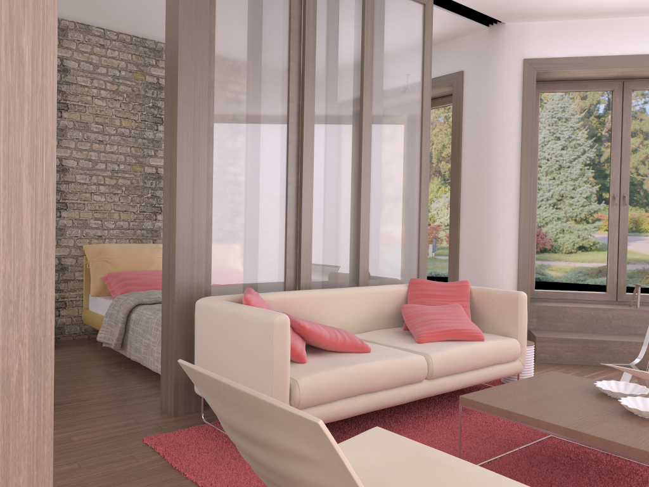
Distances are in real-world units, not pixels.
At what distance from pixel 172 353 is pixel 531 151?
3900 mm

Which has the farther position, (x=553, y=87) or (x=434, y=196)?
(x=434, y=196)

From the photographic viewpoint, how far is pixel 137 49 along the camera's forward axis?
6.11 m

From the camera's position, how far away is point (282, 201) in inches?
160

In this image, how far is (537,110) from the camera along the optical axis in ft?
19.1

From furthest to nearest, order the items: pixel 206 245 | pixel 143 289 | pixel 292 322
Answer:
pixel 143 289, pixel 206 245, pixel 292 322

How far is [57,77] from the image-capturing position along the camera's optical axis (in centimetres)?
562

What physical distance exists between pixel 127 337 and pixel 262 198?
177 cm

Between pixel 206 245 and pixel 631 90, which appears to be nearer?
pixel 206 245

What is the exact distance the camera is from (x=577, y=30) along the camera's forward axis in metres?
5.40

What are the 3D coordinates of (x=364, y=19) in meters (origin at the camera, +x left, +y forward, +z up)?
(-0.31, 4.38, 1.74)

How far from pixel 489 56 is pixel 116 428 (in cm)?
478

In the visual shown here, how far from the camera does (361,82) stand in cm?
440

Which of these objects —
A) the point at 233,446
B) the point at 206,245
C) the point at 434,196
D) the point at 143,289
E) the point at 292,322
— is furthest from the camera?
the point at 434,196

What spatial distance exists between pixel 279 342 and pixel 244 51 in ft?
7.03

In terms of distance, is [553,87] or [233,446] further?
[553,87]

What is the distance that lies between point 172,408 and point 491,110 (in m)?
4.15

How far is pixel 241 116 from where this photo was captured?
383 cm

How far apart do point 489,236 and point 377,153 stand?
1.81 metres

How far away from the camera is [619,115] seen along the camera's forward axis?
5.67 m

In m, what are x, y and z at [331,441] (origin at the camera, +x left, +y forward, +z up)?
(-0.01, 1.19, -0.42)

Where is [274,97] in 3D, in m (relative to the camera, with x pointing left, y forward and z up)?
(0.35, 3.99, 1.03)

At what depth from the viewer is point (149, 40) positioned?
20.3ft
